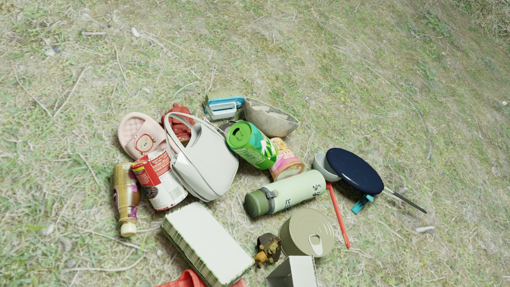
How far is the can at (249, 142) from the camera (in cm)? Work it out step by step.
Edges: (230, 126), (273, 164)
Actual span across the view ≈ 14.8 cm
Apparent span = √((273 - 230)² + (164 - 126)²) = 57 px
Focal length ≈ 370 px
Distance = focal length × actual span / apparent span = 370 × 14.8 / 57 = 96.1 cm
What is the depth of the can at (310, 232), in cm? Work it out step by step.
Edges: (278, 232), (334, 232)
Actual span across the view ≈ 14.1 cm
Apparent span = 334 - 278 = 56 px
Distance = focal length × actual span / apparent span = 370 × 14.1 / 56 = 93.2 cm
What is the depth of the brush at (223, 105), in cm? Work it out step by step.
Edges: (202, 105), (244, 99)
Actual span across the view ≈ 12.6 cm
Apparent span = √((244 - 202)² + (105 - 99)²) = 42 px
Distance = focal length × actual span / apparent span = 370 × 12.6 / 42 = 111.0 cm
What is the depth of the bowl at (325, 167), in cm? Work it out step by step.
Edges: (316, 153), (334, 181)
Actual span across the view ≈ 10.1 cm
Apparent span = √((334 - 316)² + (181 - 153)²) = 33 px
Distance = focal length × actual span / apparent span = 370 × 10.1 / 33 = 113.2 cm
